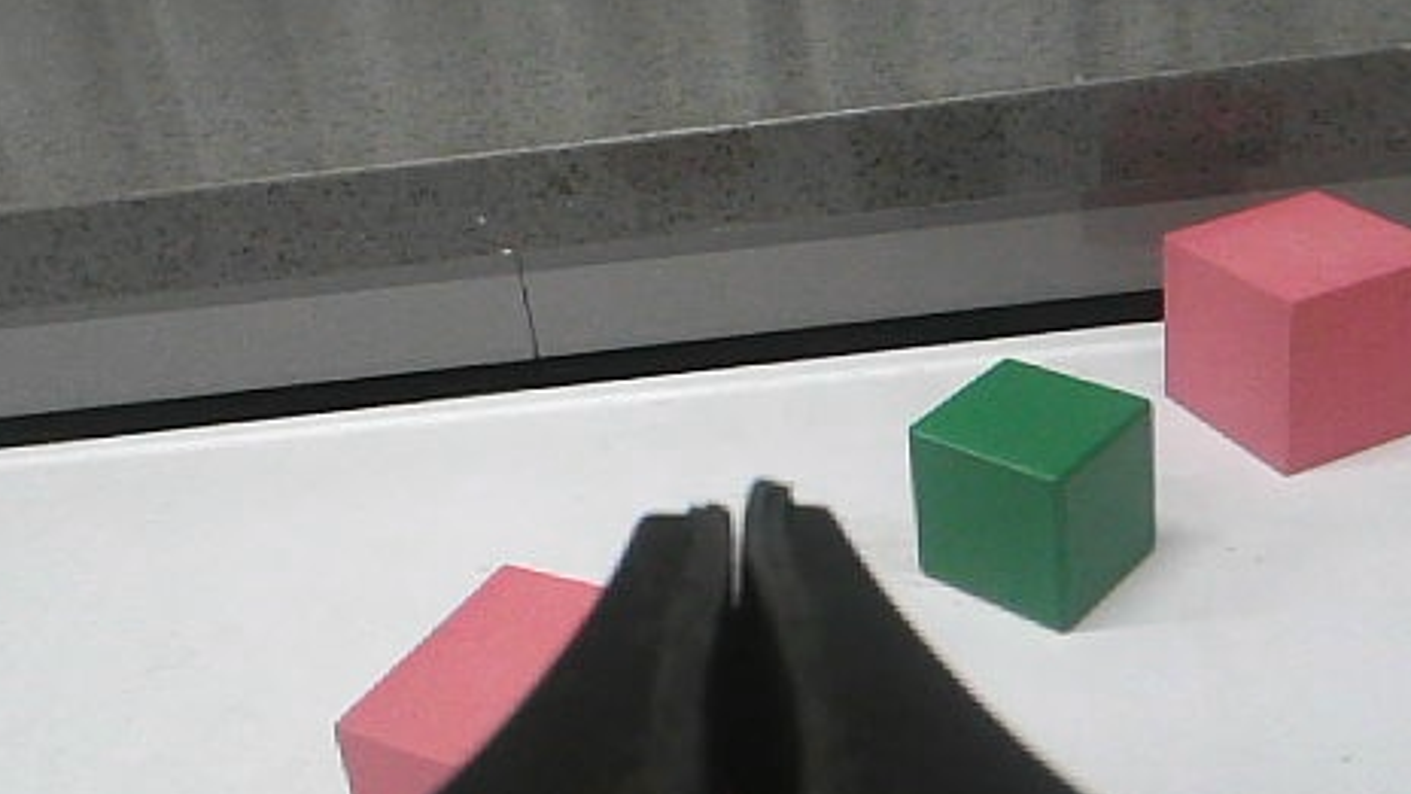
Please work out how wide the green cube seen at (x=1038, y=457) is. (Unit: millimetres)

71 mm.

